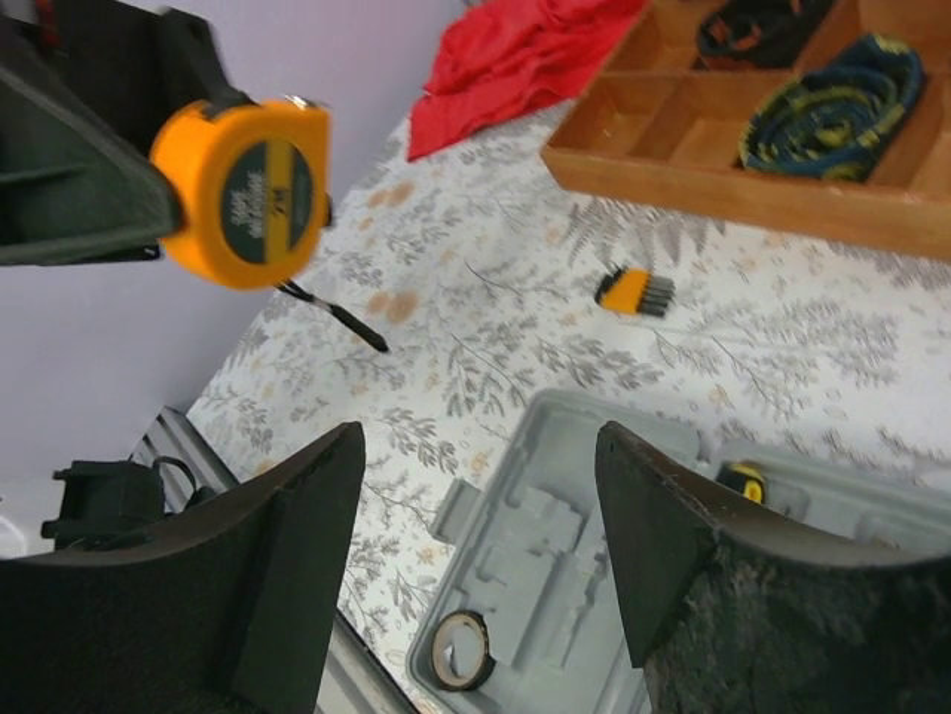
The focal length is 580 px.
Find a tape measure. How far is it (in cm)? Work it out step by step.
Pixel: (245, 167)
Opposite edges: (239, 106), (239, 287)
Size in pixels = 287 - 106 = 181 px
Physical size: about 5.3 cm
Depth = focal length * physical size / size in pixels = 580 * 5.3 / 181 = 17.0 cm
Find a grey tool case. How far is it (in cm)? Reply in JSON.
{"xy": [529, 568], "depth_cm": 34.3}
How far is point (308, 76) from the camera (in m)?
0.732
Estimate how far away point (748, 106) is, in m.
0.419
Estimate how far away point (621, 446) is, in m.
0.124
